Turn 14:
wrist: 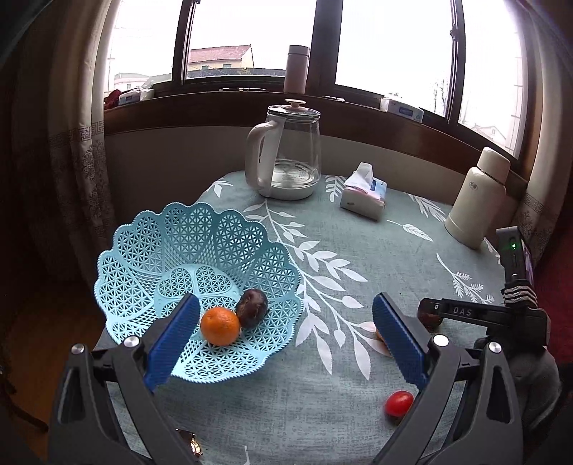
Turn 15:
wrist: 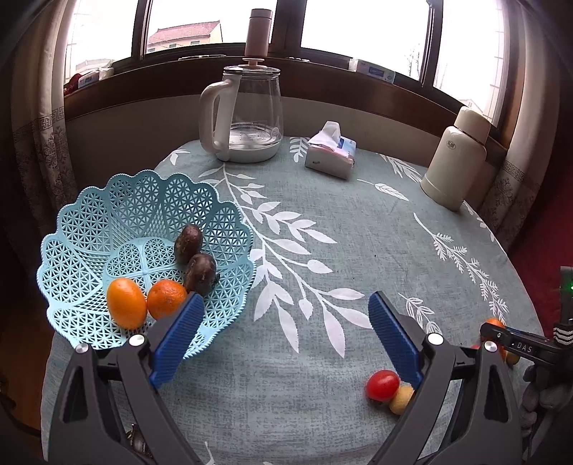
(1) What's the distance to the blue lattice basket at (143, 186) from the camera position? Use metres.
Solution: 0.223 m
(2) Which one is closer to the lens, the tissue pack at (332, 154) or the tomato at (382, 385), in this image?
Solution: The tomato
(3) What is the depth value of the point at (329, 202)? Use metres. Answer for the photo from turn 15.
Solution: 0.334 m
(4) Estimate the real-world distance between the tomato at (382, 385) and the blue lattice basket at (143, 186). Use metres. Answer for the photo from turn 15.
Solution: 0.319 m
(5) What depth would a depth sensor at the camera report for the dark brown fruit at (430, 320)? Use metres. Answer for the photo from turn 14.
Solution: 0.230 m
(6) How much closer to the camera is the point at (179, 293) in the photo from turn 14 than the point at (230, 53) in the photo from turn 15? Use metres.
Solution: 0.271 m
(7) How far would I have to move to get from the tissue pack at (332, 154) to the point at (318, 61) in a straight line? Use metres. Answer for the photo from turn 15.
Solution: 0.442 m
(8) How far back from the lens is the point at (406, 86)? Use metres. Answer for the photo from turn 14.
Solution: 0.597 m
